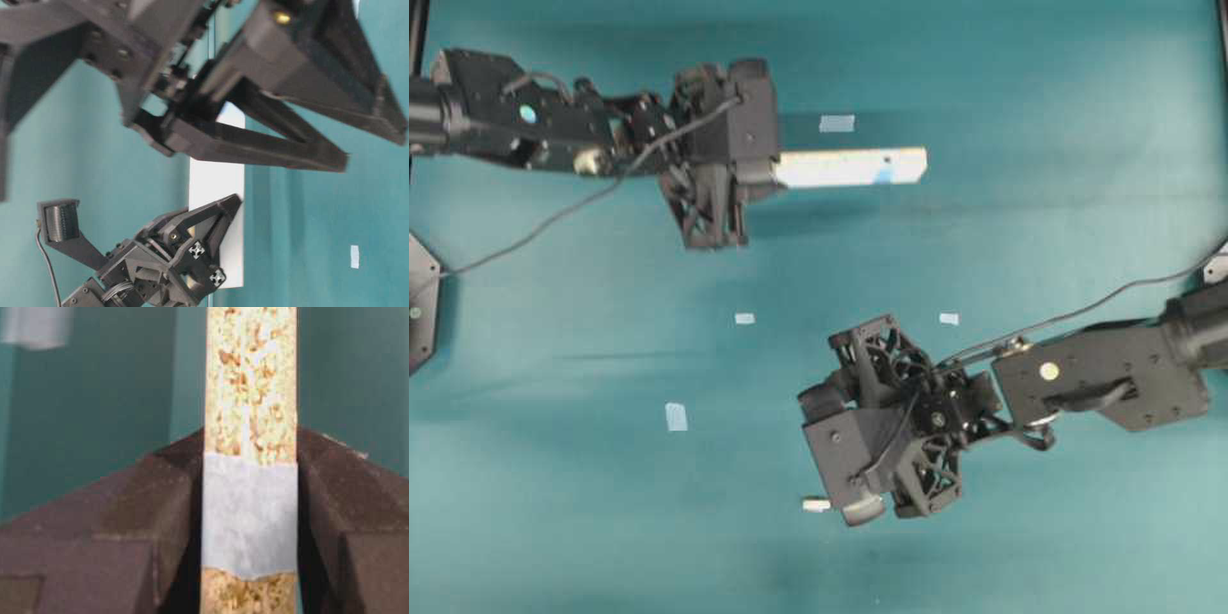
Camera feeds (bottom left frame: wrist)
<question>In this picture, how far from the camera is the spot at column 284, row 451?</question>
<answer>approx. 12.5 centimeters</answer>
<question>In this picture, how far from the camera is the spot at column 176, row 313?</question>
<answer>approx. 22.8 centimeters</answer>
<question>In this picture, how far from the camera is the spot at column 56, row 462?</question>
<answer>approx. 23.5 centimeters</answer>
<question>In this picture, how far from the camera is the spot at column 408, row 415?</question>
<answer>approx. 21.2 centimeters</answer>
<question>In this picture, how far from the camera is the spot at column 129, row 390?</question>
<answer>approx. 23.1 centimeters</answer>
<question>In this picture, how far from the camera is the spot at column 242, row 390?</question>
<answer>approx. 12.5 centimeters</answer>
